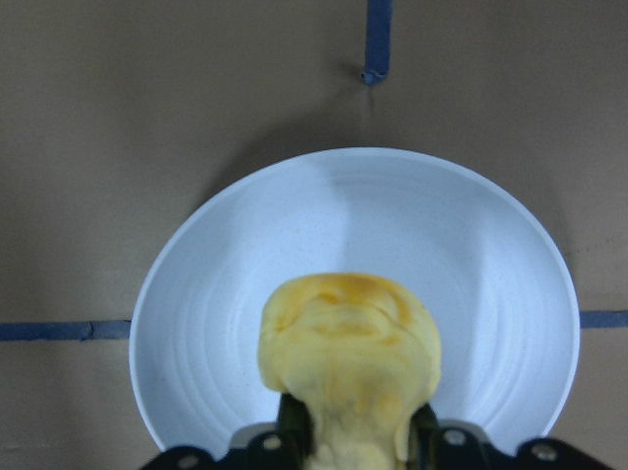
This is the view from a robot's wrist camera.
Operator: What's the camera depth reading for the spot at pixel (561, 265) in centimeters? Return JSON.
Robot: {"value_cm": 20}
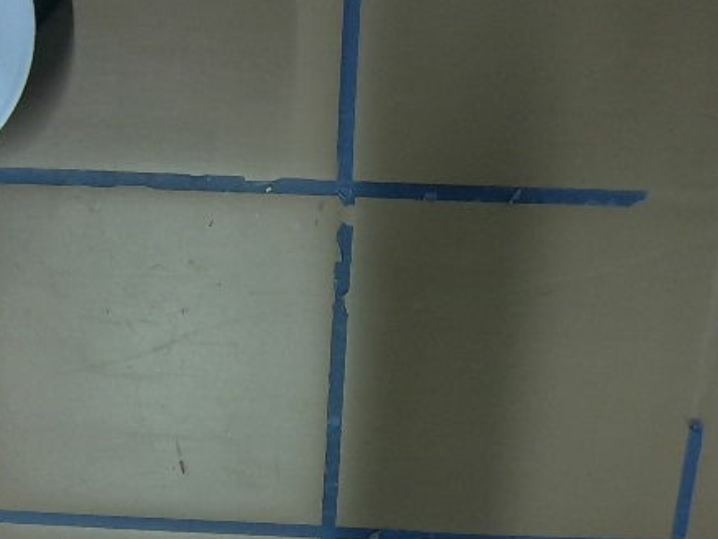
Operator: What's the camera depth reading for the spot at pixel (196, 89) in centimeters? Return JSON.
Robot: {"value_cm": 46}
